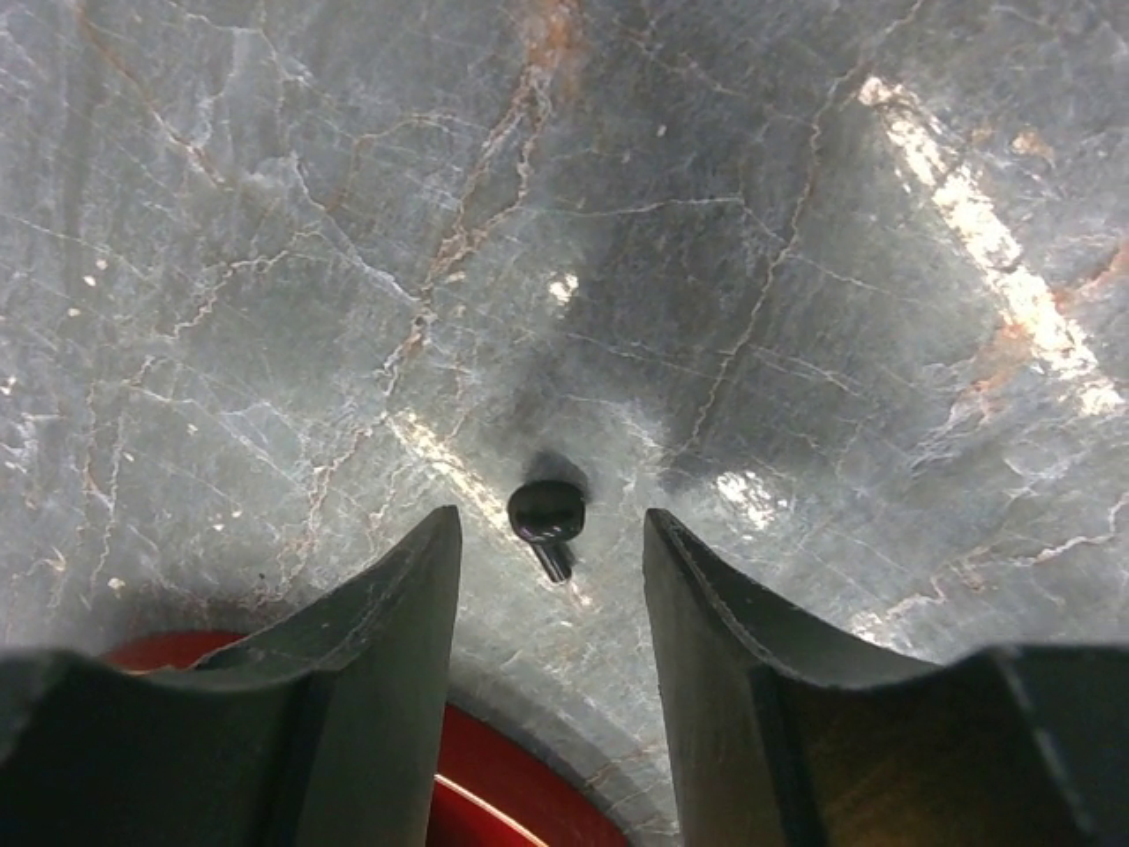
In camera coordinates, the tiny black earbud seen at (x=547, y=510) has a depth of 16 cm.
